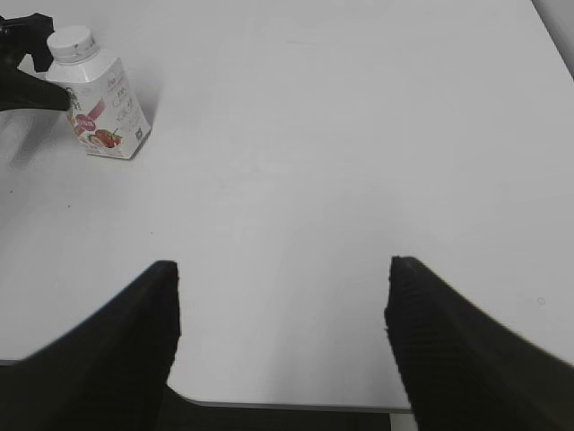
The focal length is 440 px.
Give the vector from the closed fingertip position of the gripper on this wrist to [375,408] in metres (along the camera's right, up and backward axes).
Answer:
(0.064, -0.126, -0.200)

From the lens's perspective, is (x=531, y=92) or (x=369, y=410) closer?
(x=369, y=410)

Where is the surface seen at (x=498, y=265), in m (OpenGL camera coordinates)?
(0.181, -0.057, -0.384)

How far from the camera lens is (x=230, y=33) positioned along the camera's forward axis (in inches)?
23.90

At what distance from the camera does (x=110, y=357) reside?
77mm

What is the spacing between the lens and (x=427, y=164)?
1.492 ft

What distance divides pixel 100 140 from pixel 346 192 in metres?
0.25

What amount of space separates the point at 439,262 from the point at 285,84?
28.2 cm

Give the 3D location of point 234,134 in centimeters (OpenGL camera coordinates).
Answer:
(-6.1, 7.3, -49.2)

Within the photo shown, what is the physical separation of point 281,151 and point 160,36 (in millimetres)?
276

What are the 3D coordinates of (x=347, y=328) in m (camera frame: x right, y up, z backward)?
(0.047, -0.104, -0.356)

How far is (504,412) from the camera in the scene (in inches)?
2.48

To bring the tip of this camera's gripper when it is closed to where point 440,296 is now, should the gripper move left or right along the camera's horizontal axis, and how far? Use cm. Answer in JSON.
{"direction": "right", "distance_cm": 3.4}

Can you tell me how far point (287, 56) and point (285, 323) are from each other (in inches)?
14.05

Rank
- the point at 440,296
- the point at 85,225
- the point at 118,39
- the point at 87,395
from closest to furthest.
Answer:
the point at 87,395, the point at 440,296, the point at 85,225, the point at 118,39

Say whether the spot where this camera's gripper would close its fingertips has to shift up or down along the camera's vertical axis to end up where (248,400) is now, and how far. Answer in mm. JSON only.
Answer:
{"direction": "down", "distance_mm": 123}

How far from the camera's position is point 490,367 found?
7.1 cm

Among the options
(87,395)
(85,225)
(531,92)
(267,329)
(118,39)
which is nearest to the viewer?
(87,395)

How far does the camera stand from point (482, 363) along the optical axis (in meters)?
0.07

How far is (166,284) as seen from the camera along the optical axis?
0.11 meters

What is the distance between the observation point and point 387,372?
335mm

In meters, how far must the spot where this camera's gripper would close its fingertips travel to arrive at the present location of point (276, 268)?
0.27

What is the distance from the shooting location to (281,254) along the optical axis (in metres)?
0.40

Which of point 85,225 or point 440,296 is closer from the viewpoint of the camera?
point 440,296

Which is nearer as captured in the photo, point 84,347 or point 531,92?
point 84,347

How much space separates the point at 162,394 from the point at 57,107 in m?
0.36

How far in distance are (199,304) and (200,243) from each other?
6.0 cm
